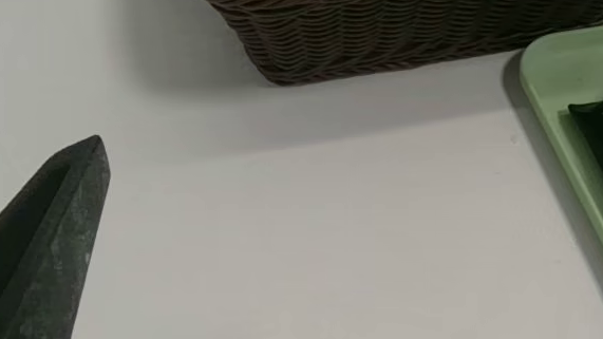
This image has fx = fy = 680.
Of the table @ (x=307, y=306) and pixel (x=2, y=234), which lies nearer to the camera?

The nearer one is pixel (x=2, y=234).

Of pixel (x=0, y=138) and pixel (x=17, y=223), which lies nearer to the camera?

The nearer one is pixel (x=17, y=223).

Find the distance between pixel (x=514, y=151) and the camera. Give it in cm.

It's roughly 38.1 centimetres from the lens.

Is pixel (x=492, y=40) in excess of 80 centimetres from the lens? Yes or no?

No.

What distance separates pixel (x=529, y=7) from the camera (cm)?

Roughly 39.0 centimetres.

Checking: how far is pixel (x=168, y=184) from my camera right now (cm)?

Roughly 38.3 centimetres.

